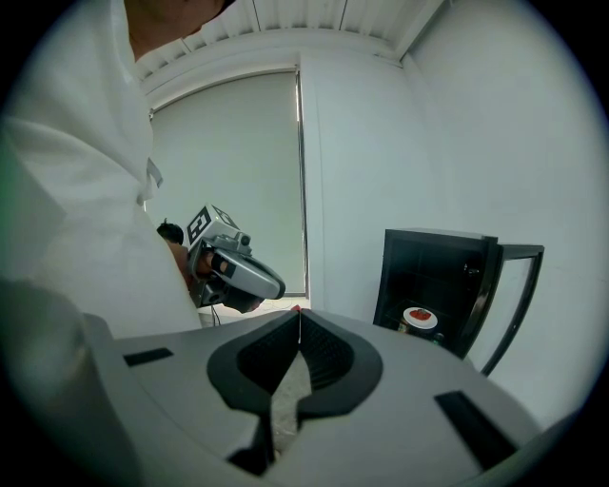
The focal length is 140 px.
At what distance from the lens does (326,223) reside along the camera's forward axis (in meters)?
0.907

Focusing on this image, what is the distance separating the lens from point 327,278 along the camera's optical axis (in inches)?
38.02

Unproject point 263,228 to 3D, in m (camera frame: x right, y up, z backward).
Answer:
(-0.322, 0.102, -1.086)

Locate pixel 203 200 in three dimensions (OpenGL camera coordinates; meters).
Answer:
(-0.855, 0.351, -1.041)

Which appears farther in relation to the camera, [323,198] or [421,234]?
[323,198]

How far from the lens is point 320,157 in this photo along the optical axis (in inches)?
32.93

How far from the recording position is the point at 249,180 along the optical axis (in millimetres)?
1018

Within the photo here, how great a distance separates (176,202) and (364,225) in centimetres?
159.7

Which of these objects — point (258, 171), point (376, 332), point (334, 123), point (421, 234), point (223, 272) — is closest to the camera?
point (376, 332)

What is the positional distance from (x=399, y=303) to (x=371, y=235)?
47.1 centimetres

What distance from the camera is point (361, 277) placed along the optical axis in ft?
3.138

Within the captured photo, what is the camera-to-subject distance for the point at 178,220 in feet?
3.497

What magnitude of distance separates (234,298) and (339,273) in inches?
32.41

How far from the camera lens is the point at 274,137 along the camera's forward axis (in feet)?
3.136

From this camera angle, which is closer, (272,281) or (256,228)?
(272,281)

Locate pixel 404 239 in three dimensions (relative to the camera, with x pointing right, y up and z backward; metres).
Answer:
(0.367, 0.010, -0.465)

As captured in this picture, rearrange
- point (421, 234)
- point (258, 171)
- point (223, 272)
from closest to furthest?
point (223, 272) < point (421, 234) < point (258, 171)

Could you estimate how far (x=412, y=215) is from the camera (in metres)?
0.876

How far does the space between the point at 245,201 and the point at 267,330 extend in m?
1.128

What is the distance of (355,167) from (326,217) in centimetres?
38.0

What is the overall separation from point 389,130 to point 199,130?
157.3 centimetres

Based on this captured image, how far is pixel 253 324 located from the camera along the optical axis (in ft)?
0.266

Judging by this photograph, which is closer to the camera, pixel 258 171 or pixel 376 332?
pixel 376 332
